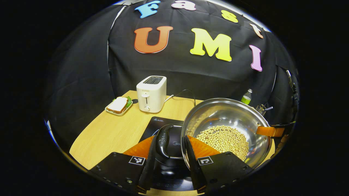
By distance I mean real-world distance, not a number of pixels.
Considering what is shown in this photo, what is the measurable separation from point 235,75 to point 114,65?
102.4cm

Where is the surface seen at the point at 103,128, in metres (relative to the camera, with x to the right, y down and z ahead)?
(-0.319, 0.153, 0.283)

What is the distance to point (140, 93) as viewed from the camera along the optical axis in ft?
1.25

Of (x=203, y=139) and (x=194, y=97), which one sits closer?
(x=203, y=139)

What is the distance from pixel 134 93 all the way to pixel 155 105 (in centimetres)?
33.2

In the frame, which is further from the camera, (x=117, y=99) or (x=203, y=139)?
(x=117, y=99)

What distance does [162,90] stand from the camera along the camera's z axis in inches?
16.52

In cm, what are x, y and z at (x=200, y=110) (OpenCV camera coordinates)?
(6.1, 2.8, 19.0)

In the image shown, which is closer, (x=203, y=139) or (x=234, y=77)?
(x=203, y=139)

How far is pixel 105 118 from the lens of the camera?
0.35 m

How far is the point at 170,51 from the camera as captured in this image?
53.6 centimetres

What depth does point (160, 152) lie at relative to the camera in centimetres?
10.3

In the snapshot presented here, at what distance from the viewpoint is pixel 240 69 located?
0.52m

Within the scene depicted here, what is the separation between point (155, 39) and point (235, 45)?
2.025 feet

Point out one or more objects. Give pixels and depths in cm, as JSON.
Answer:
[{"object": "black induction cooktop", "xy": [161, 124], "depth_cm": 31.8}]

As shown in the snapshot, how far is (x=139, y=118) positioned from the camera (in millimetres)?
391

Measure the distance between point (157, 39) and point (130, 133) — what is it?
687 millimetres

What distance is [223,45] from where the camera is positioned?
45.2 centimetres
